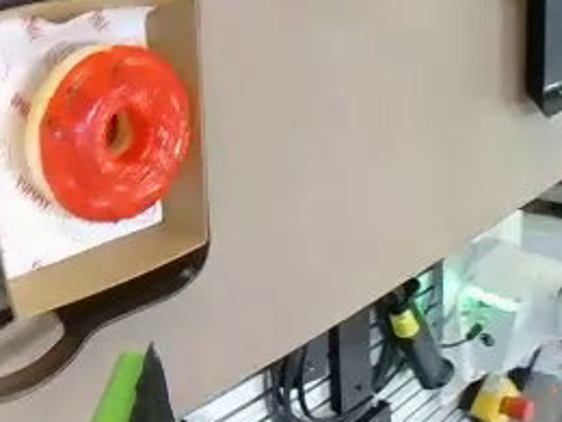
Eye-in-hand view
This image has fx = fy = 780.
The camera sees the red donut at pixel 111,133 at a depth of 40 cm.
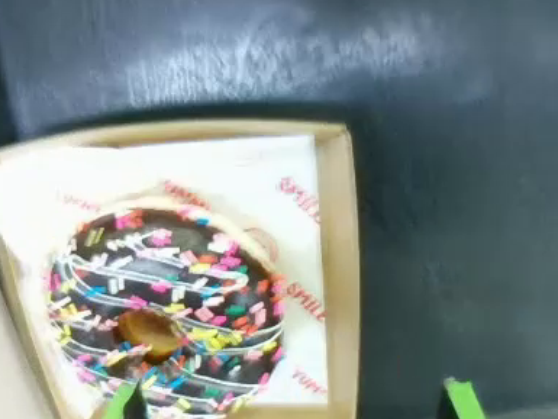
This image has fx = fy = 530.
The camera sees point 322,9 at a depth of 18 cm.
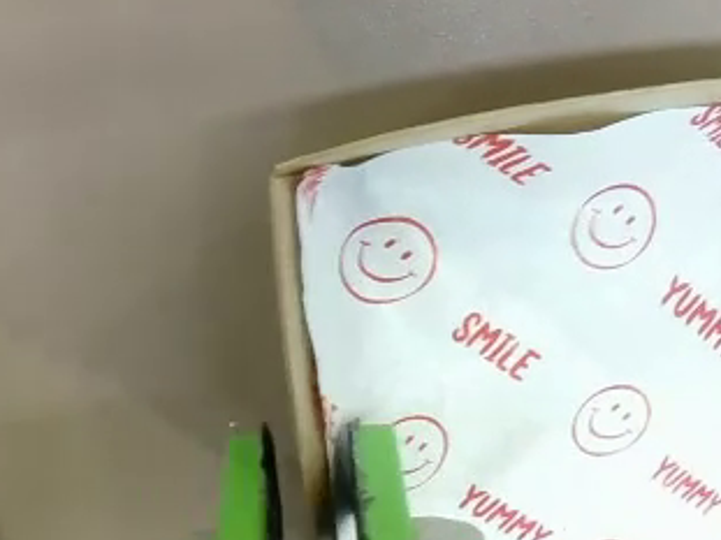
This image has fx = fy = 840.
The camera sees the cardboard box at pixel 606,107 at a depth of 14 cm.
